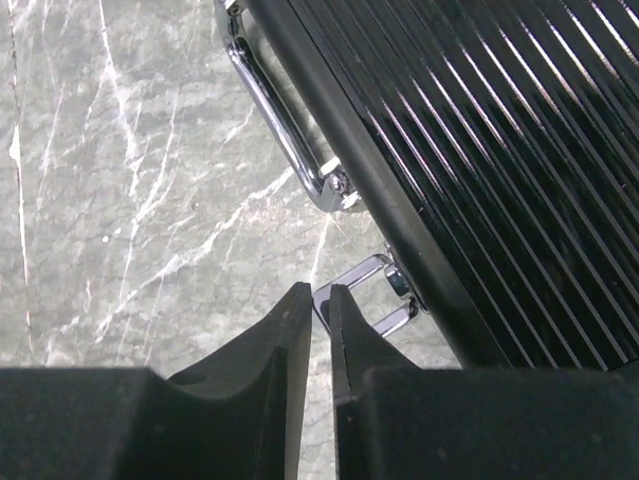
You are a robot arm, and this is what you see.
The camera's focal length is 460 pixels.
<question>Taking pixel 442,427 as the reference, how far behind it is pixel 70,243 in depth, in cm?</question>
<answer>24.4cm.</answer>
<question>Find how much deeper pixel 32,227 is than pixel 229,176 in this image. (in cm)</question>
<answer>It's 5.8cm deeper.</answer>
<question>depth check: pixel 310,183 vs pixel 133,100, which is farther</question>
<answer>It would be pixel 133,100.</answer>
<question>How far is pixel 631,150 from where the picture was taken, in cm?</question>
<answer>Depth: 10.7cm.</answer>
